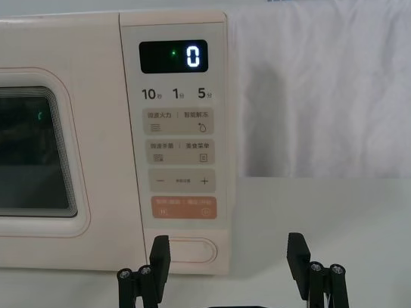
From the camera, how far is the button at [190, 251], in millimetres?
Maybe 284 millimetres.

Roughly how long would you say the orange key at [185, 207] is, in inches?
Probably 2.3 inches.

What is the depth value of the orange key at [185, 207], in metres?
I'd say 0.269 metres.

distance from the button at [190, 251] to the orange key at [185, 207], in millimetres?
Around 49 millimetres, point to point.

